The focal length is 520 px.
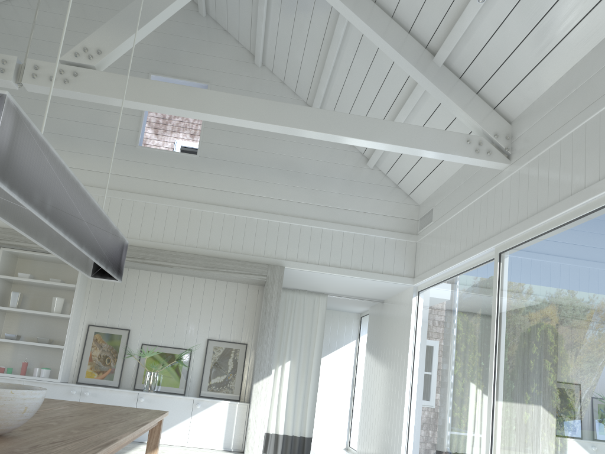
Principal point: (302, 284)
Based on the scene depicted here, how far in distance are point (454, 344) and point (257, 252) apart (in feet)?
8.36

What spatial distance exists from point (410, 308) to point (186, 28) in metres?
4.60

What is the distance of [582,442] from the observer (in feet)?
10.2

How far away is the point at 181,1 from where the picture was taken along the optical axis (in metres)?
4.33

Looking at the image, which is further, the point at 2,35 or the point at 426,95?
the point at 2,35

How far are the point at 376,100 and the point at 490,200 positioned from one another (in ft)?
5.85

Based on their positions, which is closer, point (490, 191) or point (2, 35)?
point (490, 191)

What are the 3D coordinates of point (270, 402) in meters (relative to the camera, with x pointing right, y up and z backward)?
(-0.46, -1.68, -7.40)

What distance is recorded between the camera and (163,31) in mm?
6673

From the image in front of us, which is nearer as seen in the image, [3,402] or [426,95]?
[3,402]

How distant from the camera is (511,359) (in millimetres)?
4039

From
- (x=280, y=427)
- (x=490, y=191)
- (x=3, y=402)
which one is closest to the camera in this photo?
(x=3, y=402)

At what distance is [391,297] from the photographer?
747 cm

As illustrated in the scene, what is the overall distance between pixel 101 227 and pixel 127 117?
13.6 ft

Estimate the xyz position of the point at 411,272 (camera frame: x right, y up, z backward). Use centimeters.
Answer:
(137, 14, -657)

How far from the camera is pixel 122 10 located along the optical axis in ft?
13.8

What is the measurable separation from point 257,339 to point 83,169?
2.93 meters

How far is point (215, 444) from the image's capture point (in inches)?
236

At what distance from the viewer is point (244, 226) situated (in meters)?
6.39

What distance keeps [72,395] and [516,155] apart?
518 centimetres

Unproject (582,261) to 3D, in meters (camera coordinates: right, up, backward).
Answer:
(1.79, 0.14, -3.34)

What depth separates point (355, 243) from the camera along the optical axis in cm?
654

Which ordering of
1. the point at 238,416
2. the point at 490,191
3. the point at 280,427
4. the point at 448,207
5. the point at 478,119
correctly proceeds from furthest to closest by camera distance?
the point at 280,427
the point at 238,416
the point at 448,207
the point at 490,191
the point at 478,119
